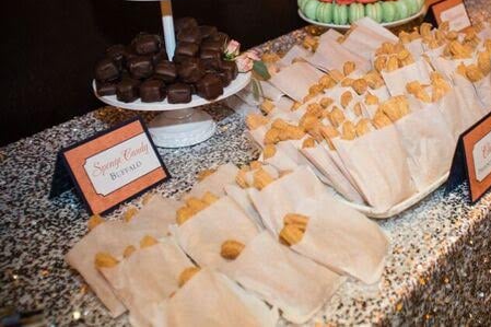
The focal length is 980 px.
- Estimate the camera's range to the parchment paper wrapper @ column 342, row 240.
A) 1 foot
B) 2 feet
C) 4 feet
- C) 4 feet
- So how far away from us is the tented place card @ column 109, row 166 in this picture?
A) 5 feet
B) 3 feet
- A) 5 feet
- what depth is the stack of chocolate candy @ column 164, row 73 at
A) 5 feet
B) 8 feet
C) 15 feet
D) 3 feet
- A) 5 feet
